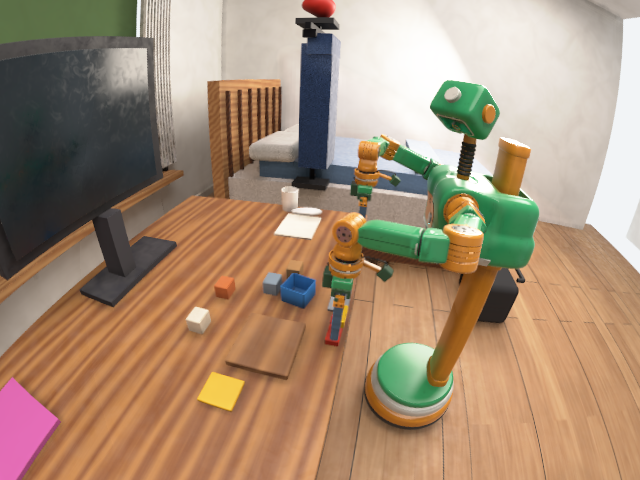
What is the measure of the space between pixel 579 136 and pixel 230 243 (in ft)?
13.188

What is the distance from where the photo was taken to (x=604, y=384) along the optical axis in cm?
115.1

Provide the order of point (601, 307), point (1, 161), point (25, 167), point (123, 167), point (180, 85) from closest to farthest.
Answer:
1. point (1, 161)
2. point (25, 167)
3. point (123, 167)
4. point (601, 307)
5. point (180, 85)

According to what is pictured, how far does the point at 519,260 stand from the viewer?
2.366 ft

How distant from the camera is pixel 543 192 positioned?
3.077 m

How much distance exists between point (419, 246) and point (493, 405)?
129.8cm

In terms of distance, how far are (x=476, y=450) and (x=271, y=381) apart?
1.107 m

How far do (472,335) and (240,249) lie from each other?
1.459 m

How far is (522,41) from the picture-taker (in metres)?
2.331

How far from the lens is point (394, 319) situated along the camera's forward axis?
1.774 meters

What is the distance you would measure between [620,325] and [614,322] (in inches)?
2.76

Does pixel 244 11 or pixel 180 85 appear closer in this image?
pixel 180 85

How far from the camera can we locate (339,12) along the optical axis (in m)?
2.652

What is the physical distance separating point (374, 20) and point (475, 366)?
128.53 inches

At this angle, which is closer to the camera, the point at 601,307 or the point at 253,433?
the point at 253,433

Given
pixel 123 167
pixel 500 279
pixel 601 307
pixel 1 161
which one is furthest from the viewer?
pixel 601 307

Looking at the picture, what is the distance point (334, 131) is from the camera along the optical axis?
202.9 cm

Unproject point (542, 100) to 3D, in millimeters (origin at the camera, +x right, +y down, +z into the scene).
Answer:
(2536, -1590, 2582)

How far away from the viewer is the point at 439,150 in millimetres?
2895

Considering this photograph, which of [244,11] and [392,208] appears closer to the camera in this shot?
[392,208]

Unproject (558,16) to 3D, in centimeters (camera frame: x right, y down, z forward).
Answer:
(269.5, -252.5, 202.6)

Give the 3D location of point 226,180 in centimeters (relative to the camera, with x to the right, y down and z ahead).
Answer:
(-71.5, -45.5, 223.4)

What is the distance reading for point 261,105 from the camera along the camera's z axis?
8.606 feet
